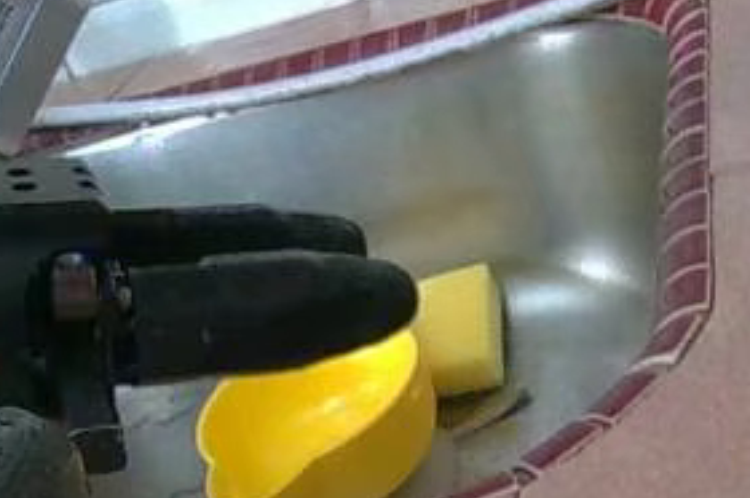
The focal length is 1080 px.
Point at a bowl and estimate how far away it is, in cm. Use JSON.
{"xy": [320, 469], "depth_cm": 43.8}
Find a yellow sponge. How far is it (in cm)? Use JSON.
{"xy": [456, 322], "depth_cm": 53.3}
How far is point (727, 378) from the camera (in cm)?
22.9
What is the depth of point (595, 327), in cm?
51.4
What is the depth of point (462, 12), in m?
0.497
